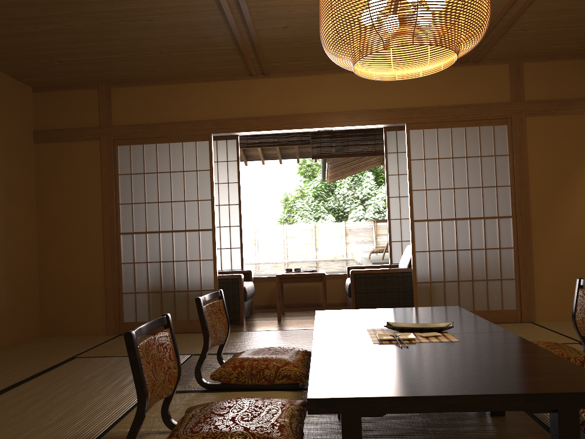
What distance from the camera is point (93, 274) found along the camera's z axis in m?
5.03

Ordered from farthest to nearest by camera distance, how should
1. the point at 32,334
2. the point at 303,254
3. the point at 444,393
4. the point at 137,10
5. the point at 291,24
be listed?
the point at 303,254
the point at 32,334
the point at 291,24
the point at 137,10
the point at 444,393

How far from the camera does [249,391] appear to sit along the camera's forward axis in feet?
9.58

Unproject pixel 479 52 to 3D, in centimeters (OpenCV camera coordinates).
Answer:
(170, -161, 461)

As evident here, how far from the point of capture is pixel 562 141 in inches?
188

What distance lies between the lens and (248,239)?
1277 cm

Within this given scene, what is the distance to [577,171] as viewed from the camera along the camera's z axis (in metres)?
4.76

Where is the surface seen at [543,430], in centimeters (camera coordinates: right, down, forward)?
(108, 86, 218)

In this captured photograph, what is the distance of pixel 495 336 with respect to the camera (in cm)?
245

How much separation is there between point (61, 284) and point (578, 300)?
4.50m

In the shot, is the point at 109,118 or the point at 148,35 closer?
the point at 148,35

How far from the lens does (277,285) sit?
17.9 ft

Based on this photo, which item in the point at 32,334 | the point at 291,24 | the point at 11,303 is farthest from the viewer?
the point at 32,334

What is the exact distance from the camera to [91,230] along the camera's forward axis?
5037 millimetres

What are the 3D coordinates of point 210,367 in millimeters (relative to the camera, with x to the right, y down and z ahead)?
(-573, 961, 3540)

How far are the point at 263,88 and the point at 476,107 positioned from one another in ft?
6.73

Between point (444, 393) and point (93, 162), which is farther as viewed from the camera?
point (93, 162)

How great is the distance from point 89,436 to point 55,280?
10.2ft

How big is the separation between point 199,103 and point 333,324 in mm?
2954

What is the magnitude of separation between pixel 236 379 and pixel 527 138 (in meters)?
3.60

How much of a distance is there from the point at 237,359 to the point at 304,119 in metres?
2.66

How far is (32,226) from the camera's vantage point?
16.4ft

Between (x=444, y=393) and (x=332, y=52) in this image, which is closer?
(x=444, y=393)
